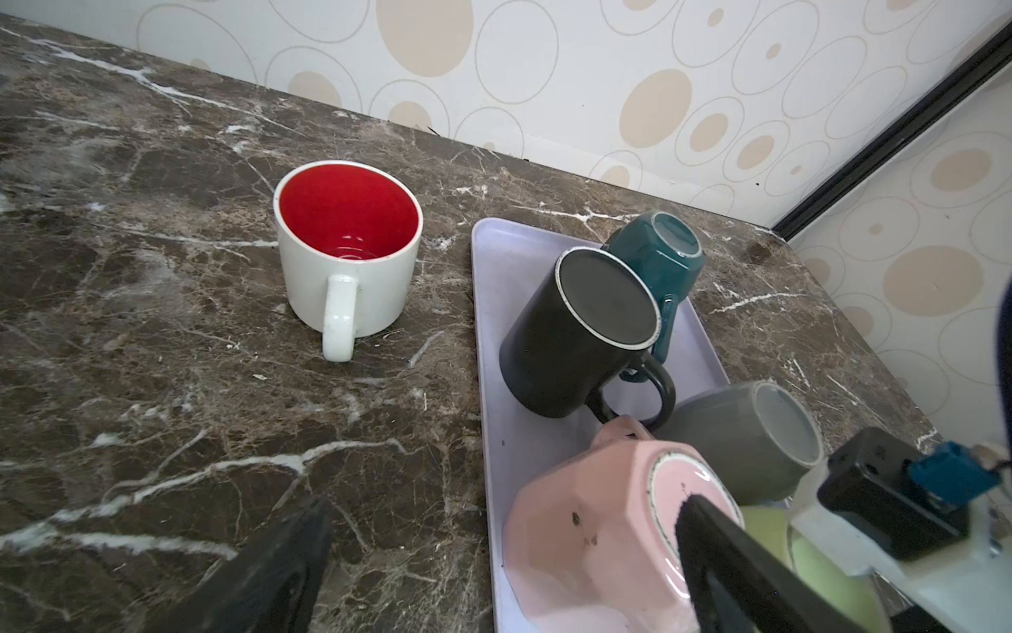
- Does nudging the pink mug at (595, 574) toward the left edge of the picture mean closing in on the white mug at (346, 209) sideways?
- yes
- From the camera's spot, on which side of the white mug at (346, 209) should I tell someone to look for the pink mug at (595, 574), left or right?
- right
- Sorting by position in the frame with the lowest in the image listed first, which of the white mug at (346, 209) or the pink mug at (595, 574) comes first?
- the pink mug
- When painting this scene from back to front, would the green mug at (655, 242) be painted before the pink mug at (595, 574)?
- yes
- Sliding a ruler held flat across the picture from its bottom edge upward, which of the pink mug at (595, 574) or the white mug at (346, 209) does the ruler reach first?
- the pink mug
